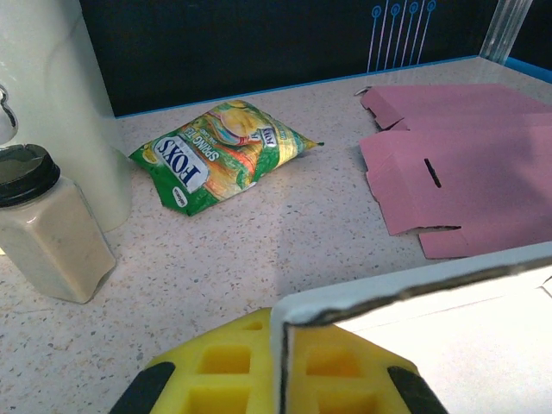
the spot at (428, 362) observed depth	19.6cm
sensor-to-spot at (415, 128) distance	36.0cm
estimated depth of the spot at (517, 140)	34.2cm
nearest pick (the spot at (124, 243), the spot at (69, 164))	the spot at (69, 164)
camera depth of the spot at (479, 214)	28.2cm
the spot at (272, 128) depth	34.1cm
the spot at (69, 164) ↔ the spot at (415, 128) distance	32.7cm
